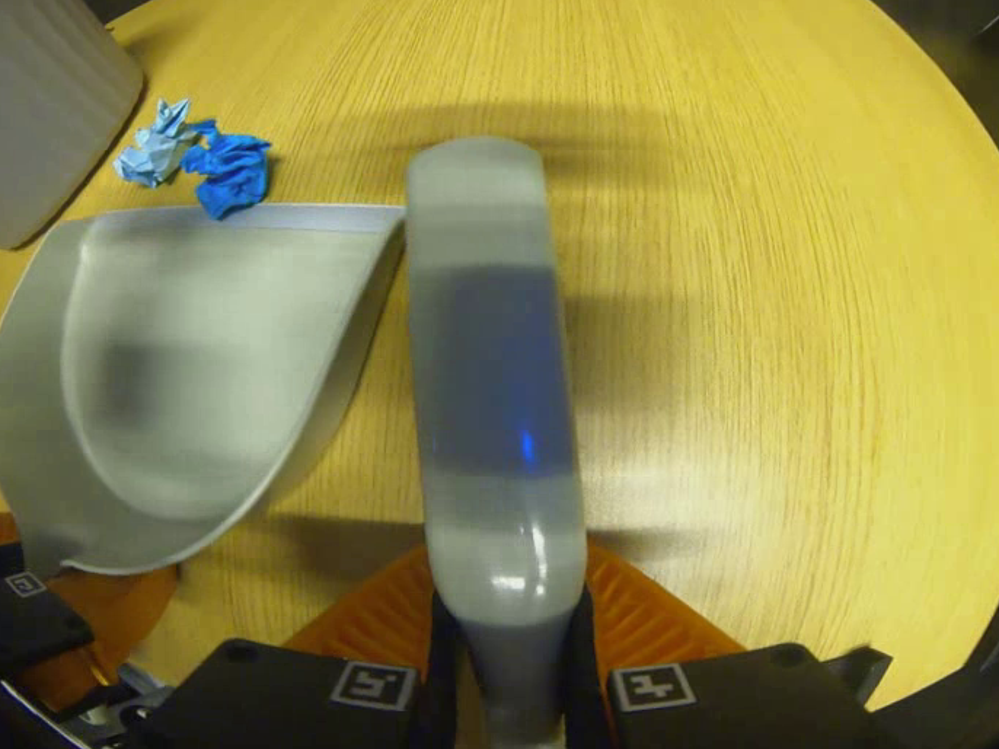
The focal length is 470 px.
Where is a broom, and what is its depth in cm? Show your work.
Position in the image: (487, 376)
Opposite edges: (426, 514), (581, 498)
Apparent size = √((581 − 426)² + (514 − 498)²) = 156 px
Real size ≈ 3.4 cm
Distance from the camera = focal length × real size ÷ apparent size = 470 × 3.4 ÷ 156 = 10.2 cm
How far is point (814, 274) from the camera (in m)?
0.15
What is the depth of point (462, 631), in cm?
9.1
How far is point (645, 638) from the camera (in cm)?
8.0
